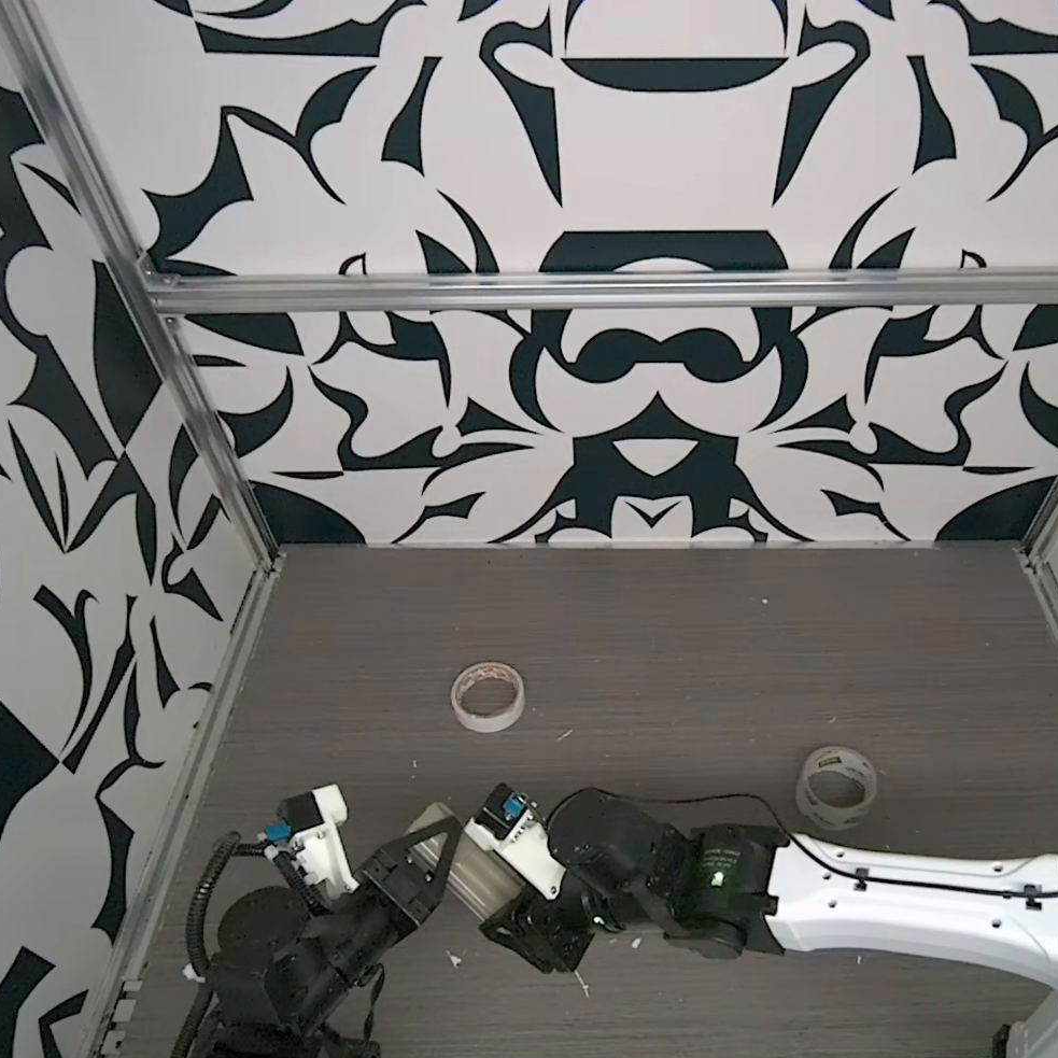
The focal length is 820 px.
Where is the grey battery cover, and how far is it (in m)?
(495, 1027), 0.819 m
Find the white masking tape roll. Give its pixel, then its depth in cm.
(491, 723), 103.0 cm
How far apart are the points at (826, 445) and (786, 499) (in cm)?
11.1
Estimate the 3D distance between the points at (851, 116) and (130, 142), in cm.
73.4
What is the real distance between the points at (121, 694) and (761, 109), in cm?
93.5
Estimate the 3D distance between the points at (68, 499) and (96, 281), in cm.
24.8
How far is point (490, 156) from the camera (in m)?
0.846
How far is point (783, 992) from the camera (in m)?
0.842
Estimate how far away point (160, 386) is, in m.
1.014
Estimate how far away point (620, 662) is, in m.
1.094
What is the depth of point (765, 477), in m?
1.186
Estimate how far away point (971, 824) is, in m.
0.951
